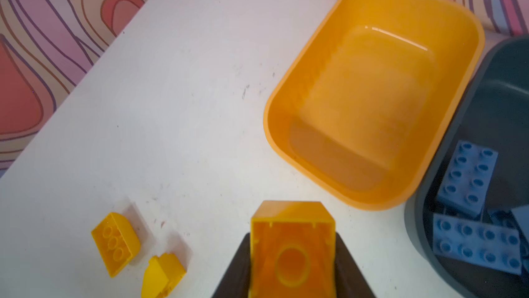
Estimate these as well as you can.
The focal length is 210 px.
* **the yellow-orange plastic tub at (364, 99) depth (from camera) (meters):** 0.282
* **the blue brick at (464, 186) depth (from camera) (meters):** 0.195
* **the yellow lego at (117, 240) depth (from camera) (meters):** 0.256
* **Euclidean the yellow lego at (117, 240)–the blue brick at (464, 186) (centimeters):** 38.5
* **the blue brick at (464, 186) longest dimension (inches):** 2.6
